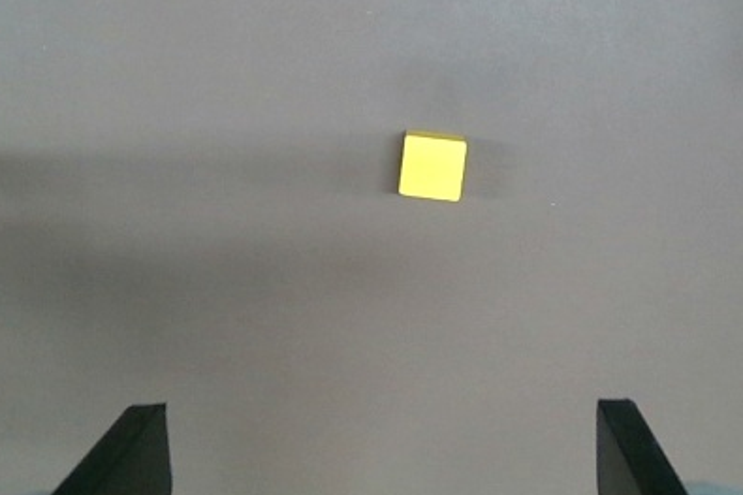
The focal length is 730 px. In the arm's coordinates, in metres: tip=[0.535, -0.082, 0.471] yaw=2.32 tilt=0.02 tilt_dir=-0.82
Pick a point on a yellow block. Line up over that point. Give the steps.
Yellow block: pixel (433, 157)
Going straight down, the gripper lands at: (425, 162)
Gap right in the image ≈ 0.006 m
Gap up in the image ≈ 0.004 m
Image right, in the arm's axes = (cos(yaw), sin(yaw)) = (cos(2.32), sin(2.32)) = (-0.681, 0.732)
Image up, in the arm's axes = (-sin(yaw), cos(yaw)) = (-0.732, -0.681)
Move = gap right × image right + gap up × image up = 0.006 × (-0.681, 0.732) + 0.004 × (-0.732, -0.681) = (-0.007, 0.002) m
Target = tip + move = (0.535, -0.082) + (-0.007, 0.002) = (0.528, -0.080) m
Length of the move = √((-0.007)² + 0.002²) = 0.007 m
Lined up to begin with (within 0.02 m)? 0.007 < 0.02, so yes
